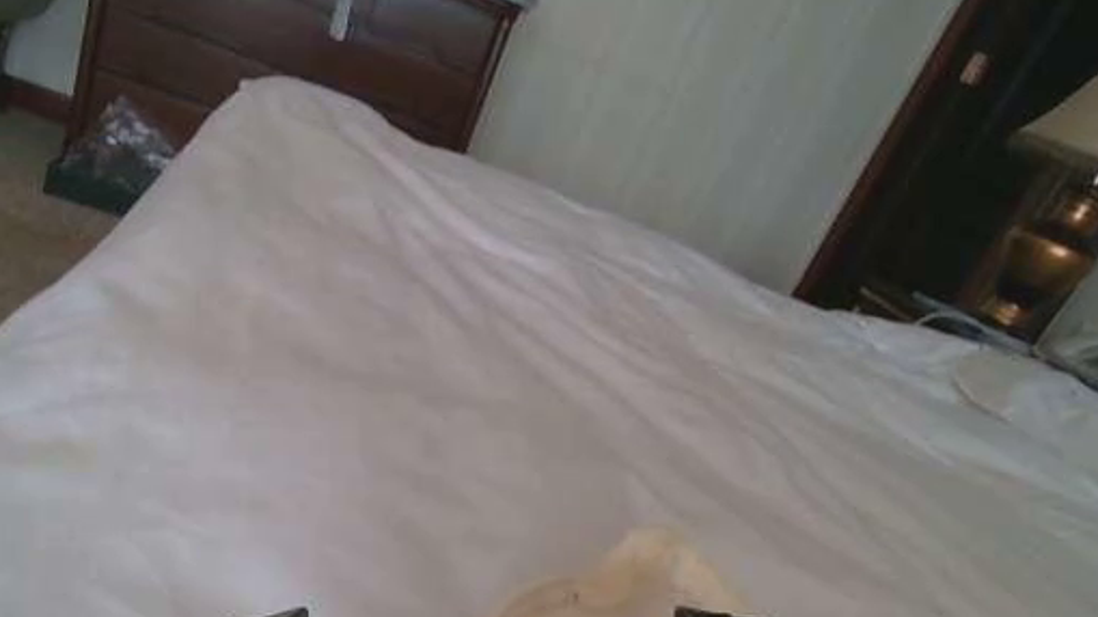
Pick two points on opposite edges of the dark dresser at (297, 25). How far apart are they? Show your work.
Actual size ≈ 121.8 cm
Endpoints: (86, 22), (509, 29)
Size in the image = √((509 − 86)² + (29 − 22)²) = 423 px
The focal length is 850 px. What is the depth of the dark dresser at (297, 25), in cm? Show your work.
Distance = focal length × actual size ÷ size in the image = 850 × 121.8 ÷ 423 = 244.8 cm
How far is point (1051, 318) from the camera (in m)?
2.25
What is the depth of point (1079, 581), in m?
0.59
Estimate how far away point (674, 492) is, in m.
0.45
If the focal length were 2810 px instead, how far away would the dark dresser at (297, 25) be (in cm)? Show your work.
Distance = focal length × actual size ÷ size in the image = 2810 × 121.8 ÷ 423 = 809.1 cm
